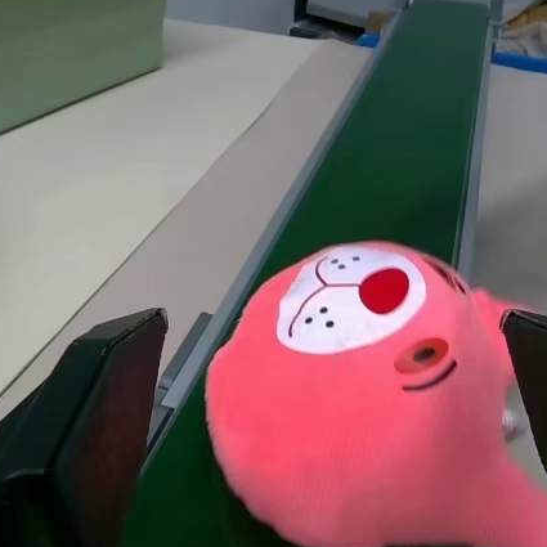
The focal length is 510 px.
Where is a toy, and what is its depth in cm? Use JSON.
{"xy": [376, 397], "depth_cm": 13.0}
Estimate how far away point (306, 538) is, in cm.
12.4
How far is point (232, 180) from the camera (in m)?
0.383
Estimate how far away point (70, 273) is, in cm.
29.8
